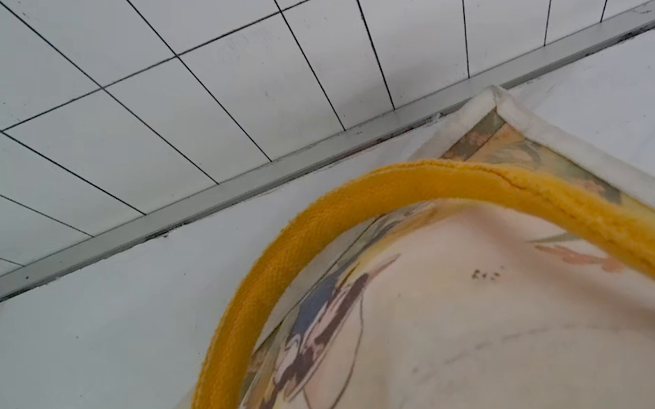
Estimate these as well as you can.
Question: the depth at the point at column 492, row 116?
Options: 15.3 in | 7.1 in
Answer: 15.3 in

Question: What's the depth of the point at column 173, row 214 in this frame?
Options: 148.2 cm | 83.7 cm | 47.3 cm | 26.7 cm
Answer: 47.3 cm

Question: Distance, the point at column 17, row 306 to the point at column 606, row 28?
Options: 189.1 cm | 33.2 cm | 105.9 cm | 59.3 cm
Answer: 59.3 cm

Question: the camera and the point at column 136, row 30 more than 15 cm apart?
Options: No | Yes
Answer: Yes

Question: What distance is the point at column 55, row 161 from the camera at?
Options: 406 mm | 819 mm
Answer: 406 mm

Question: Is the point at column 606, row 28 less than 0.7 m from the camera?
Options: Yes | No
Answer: Yes

